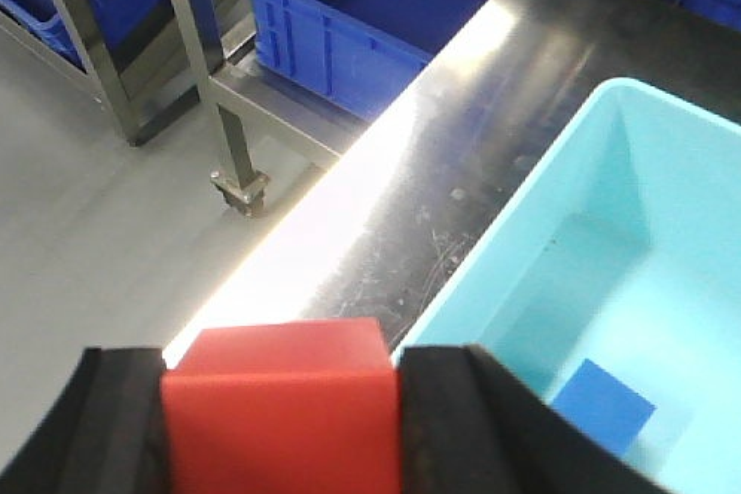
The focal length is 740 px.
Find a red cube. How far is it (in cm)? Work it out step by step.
Position in the image: (273, 438)
Edges: (169, 452), (397, 448)
Span in pixels = √((397 − 169)² + (452 − 448)²) = 228 px
Real span ≈ 3.2 cm
Depth = focal length × real span / span in pixels = 740 × 3.2 / 228 = 10.4 cm
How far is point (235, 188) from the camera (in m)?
1.299
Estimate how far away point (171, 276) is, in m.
1.327
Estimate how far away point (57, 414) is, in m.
0.097
